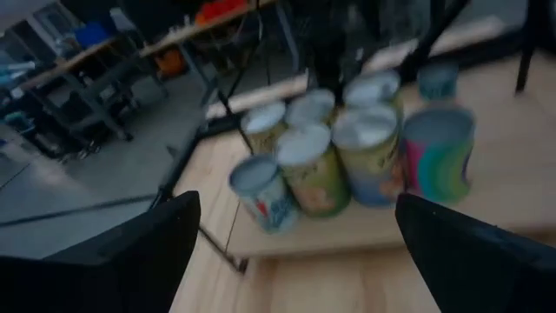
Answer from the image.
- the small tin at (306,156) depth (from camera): 29.2 cm
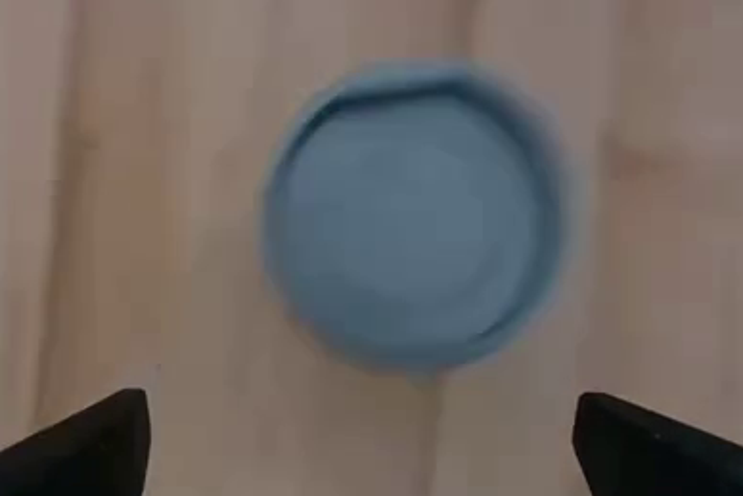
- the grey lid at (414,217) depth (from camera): 13.6 cm
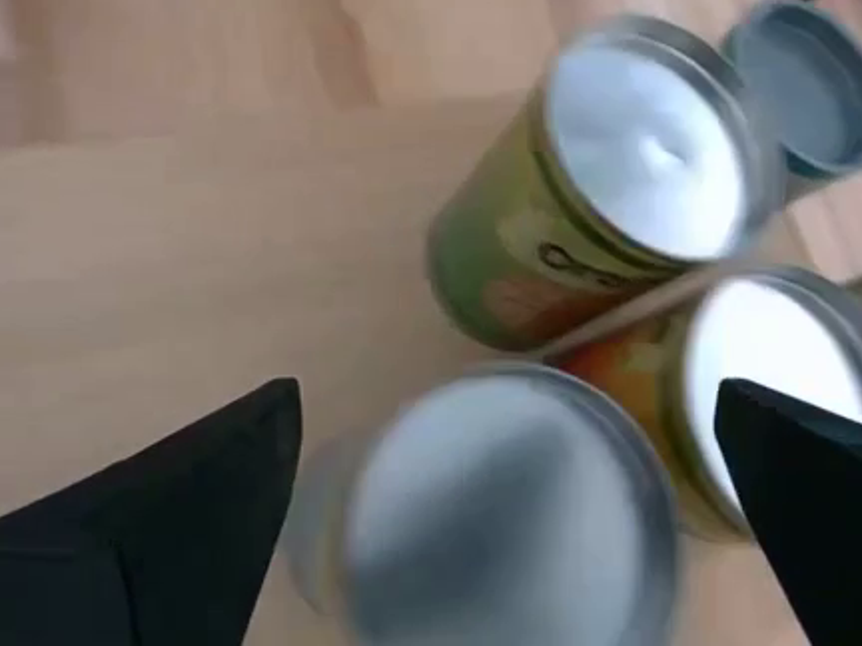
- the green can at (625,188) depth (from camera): 15.0 cm
